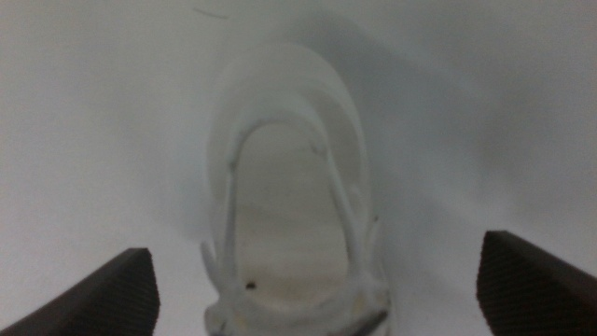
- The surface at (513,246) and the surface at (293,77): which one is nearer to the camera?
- The surface at (513,246).
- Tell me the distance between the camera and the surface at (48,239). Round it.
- Approximately 15 centimeters.
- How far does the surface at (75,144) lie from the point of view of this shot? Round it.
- Approximately 14 centimeters.
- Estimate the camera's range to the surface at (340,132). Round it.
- Approximately 14 centimeters.
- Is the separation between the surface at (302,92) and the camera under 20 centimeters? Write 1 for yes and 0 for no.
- 1
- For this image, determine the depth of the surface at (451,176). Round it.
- Approximately 15 centimeters.
